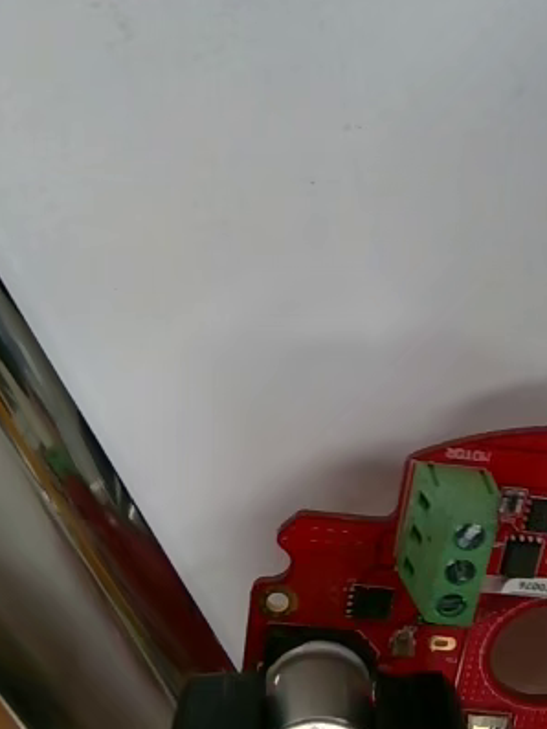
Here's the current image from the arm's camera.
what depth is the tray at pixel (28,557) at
5.0 in.
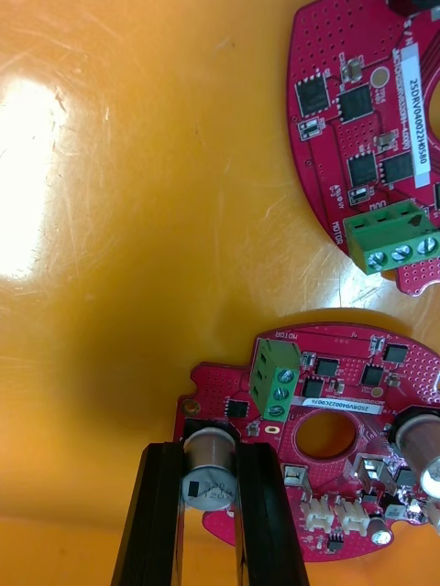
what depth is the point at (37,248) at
3.3 in.
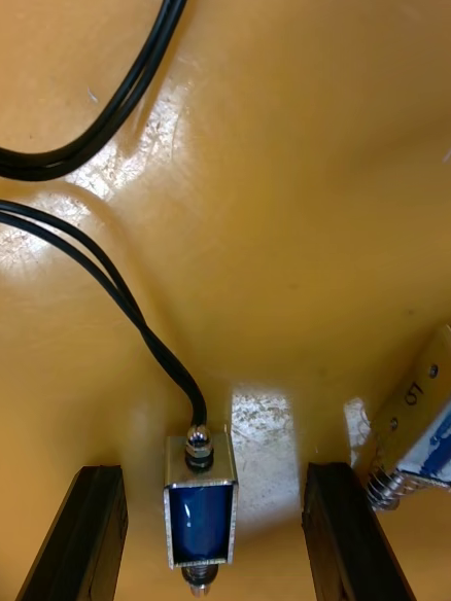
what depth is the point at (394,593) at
2.7 in.
